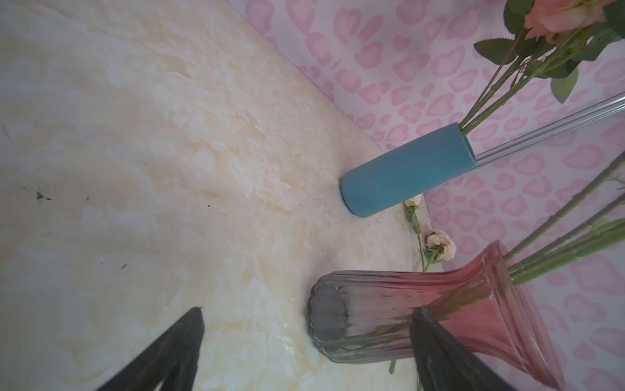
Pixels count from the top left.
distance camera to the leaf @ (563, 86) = 0.336 m
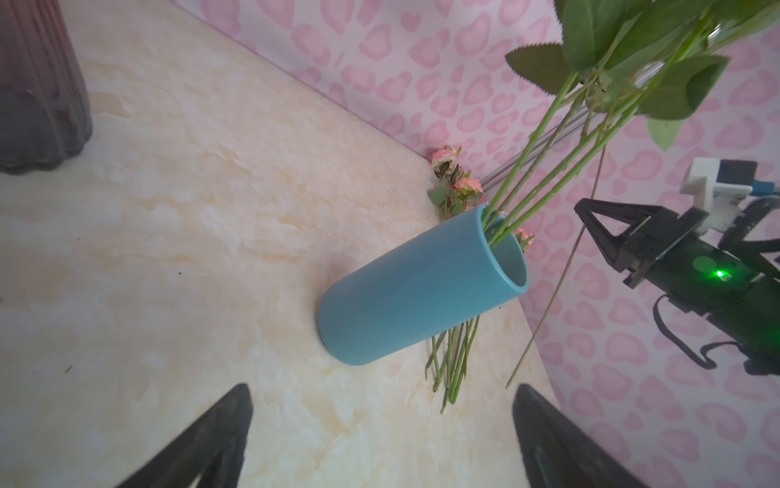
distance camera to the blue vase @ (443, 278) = 0.211 m
